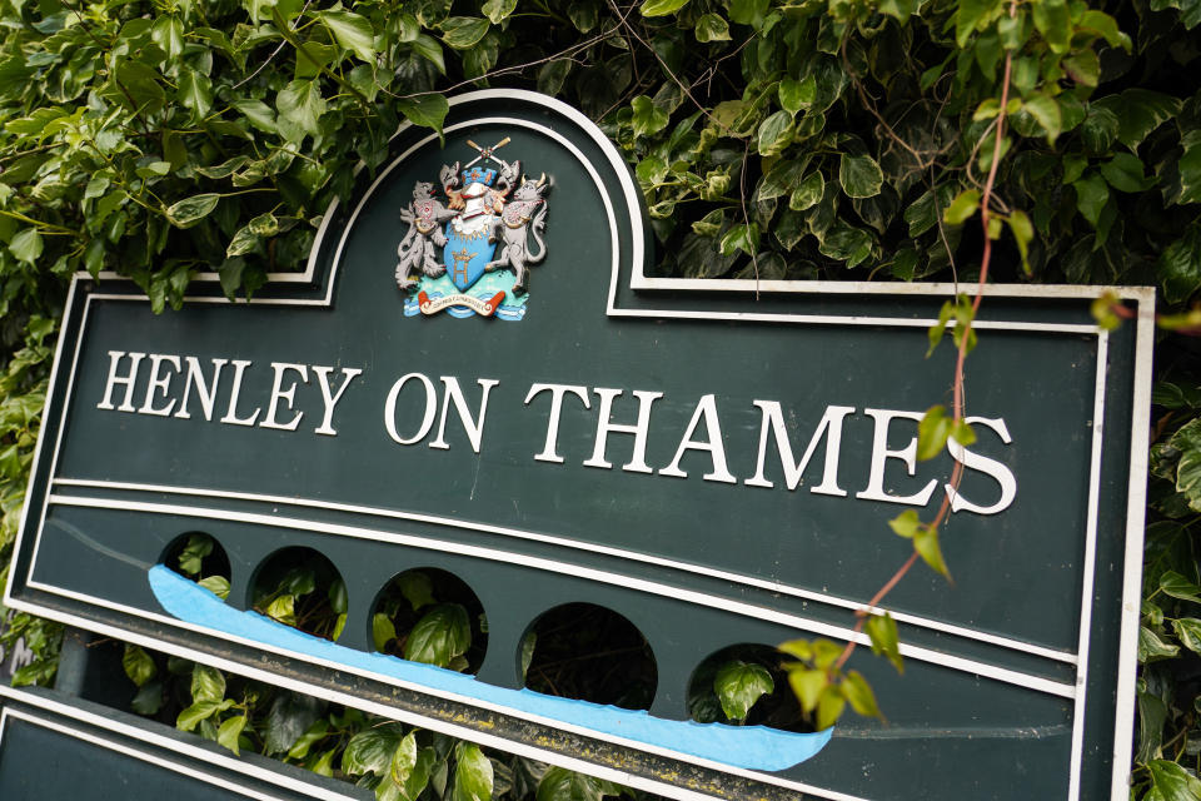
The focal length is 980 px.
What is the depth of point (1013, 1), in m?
0.91
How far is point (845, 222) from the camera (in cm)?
123.4
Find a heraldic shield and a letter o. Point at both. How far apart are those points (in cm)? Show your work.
Heraldic shield: pixel (473, 239), depth ~ 137.6 cm
Letter o: pixel (393, 409), depth ~ 141.5 cm
Difference across the image ~ 26.7 cm
Depth difference = 141.5 - 137.6 = 3.9 cm
Distance = sqrt(difference across the image**2 + depth difference**2) = sqrt(26.7**2 + 3.9**2) = 27.0 cm
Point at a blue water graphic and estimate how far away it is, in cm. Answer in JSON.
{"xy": [514, 700], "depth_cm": 126.9}
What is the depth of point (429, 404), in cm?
139.1
